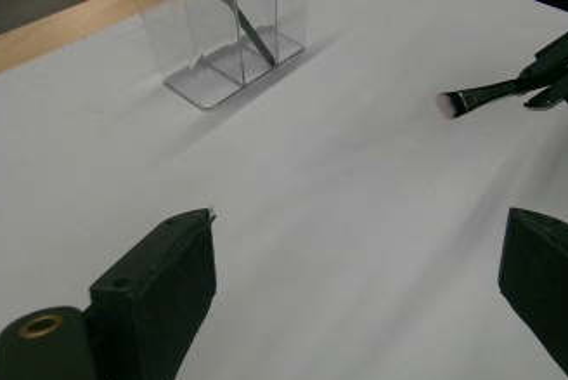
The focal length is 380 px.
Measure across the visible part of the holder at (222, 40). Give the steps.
True size: about 12.2 cm
Opposite edges: (154, 54), (295, 54)
Size in the image = 295 - 154 = 141 px
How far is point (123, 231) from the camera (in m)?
0.239
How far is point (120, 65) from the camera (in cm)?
33.2
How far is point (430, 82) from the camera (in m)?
0.344
